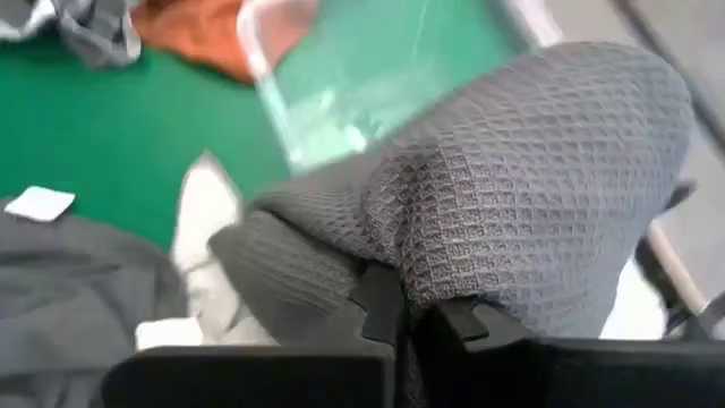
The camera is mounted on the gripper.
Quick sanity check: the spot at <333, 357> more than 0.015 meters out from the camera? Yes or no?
Yes.
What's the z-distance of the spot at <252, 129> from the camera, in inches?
16.9 inches.
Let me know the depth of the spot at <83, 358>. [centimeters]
30.5 centimeters.
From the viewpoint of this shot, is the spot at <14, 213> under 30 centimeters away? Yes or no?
No.
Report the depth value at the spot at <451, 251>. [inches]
3.2 inches.
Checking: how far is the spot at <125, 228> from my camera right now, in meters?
0.388 meters.
